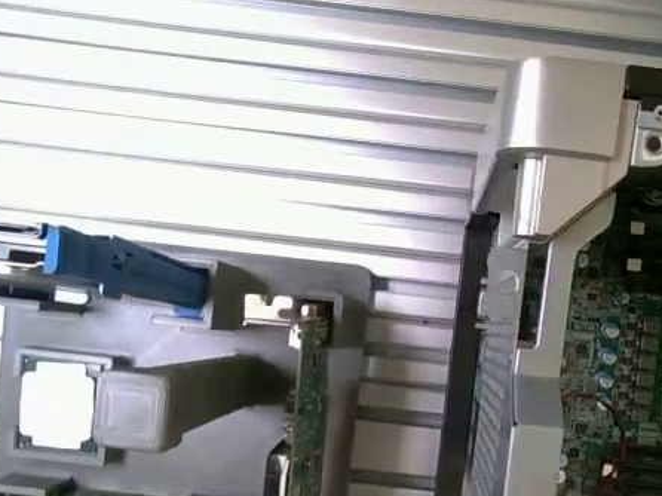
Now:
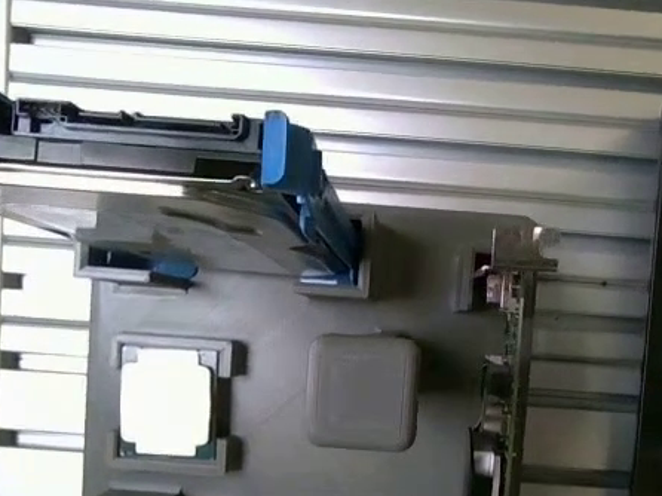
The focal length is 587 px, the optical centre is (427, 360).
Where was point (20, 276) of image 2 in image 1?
out of view
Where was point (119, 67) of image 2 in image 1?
[34, 129]
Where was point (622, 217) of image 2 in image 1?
[441, 268]
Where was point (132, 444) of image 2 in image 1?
[29, 438]
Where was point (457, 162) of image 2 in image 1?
[307, 218]
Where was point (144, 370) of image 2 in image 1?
[41, 378]
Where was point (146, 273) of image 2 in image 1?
[37, 303]
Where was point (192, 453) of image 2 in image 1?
[77, 447]
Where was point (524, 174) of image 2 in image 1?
[361, 229]
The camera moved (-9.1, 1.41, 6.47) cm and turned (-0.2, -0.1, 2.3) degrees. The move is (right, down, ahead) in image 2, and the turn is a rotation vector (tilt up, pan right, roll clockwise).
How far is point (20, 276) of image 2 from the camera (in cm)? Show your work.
Match in image 1: out of view, so can't triangulate
Depth by eye ≈ 29.0 cm
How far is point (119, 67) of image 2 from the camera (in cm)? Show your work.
Match in image 1: (34, 129)
Lens distortion: small
Without the rotation = (34, 129) rotated by (0.2, 0.1, -2.3) degrees = (26, 143)
Disparity in x = 26 - 119 = -93 px
Pixels from centre = 26 - 427 = -401 px
Depth = (focal length · move right - pixels from centre · move ahead) / disparity = (587 · (-9.1) - (-401) · 6.47) / (-93) = (-5341.7 - (-2594.47)) / (-93) = -2747.23 / (-93) = 29.5 cm
